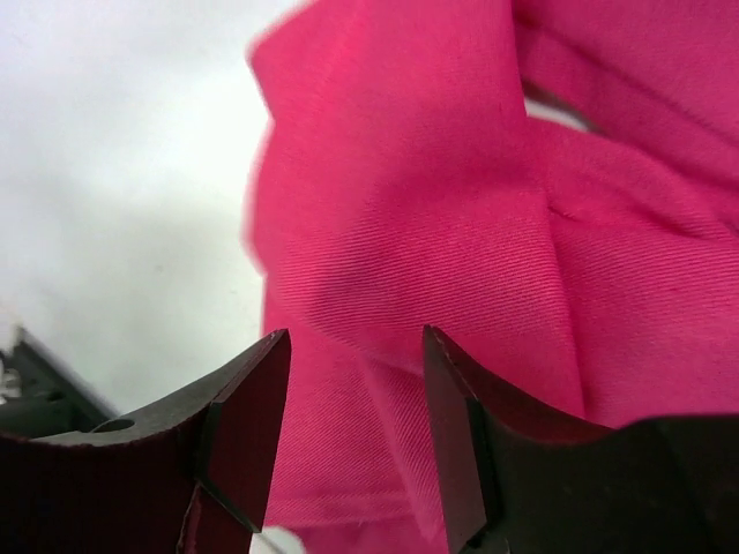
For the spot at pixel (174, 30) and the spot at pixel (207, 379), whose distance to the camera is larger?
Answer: spot at pixel (174, 30)
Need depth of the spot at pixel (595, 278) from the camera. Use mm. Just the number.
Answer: 148
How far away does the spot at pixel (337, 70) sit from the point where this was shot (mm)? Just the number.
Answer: 179
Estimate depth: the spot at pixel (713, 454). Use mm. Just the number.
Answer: 32
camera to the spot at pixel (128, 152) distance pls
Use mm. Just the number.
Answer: 316
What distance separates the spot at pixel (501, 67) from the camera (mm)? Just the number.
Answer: 149
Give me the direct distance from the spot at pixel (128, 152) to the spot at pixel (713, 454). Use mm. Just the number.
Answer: 358
